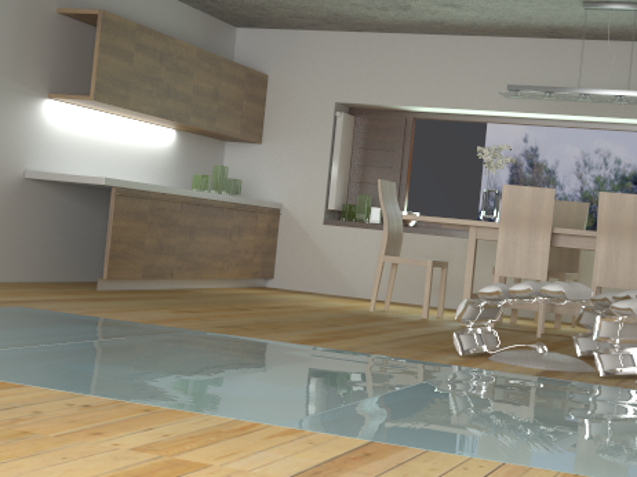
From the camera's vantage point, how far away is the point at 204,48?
1115cm

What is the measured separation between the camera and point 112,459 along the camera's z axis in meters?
2.82

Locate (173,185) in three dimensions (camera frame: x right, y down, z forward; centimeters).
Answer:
(-129, -47, 1082)

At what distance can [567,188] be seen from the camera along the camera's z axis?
36.2 ft

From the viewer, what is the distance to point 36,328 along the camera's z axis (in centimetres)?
558

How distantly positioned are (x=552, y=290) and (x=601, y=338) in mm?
337

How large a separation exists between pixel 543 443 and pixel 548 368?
2406mm

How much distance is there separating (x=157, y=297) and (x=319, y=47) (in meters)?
3.77

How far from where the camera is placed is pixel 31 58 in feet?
28.2

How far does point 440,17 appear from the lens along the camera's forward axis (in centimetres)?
1017

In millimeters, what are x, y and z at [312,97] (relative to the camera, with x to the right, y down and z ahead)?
(-59, -1327, 11446)

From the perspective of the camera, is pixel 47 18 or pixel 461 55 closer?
pixel 47 18

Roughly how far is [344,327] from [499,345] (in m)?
0.95

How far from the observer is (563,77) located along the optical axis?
10637 millimetres

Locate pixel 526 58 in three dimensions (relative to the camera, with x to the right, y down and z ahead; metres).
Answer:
(1.83, -1.58, 10.75)

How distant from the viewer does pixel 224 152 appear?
11741mm

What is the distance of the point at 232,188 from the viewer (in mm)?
10737

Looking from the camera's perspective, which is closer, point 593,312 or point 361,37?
point 593,312

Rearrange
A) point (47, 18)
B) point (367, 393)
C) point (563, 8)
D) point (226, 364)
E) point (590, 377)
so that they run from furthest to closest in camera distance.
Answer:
point (563, 8), point (47, 18), point (590, 377), point (226, 364), point (367, 393)

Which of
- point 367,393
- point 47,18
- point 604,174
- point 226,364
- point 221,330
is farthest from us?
point 604,174

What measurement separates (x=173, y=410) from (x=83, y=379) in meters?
0.57

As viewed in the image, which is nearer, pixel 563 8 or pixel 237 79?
pixel 563 8

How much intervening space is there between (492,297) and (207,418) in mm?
2934
